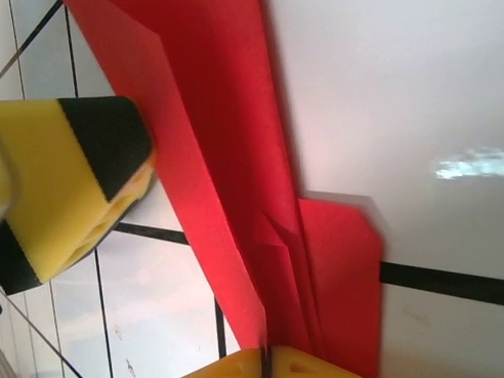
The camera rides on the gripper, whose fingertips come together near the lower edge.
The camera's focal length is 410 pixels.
Prompt: In the left-right direction, how far is the red keel at [239, 145] from the fingers? Give it in millimeters. No need to be exact. Reply in plain English.
Response: The lateral offset of the red keel at [239, 145] from the gripper fingertips is 7mm left.

Prompt: Along the gripper's pointing direction, would the red keel at [239, 145] lie beyond a 10mm advance?
Response: yes

Prompt: Am I supposed to move up or down in my camera frame to point at the red keel at [239, 145]? Reply in plain English.
Response: Per the wrist feed, pointing the jaws at the red keel at [239, 145] needs a move up.

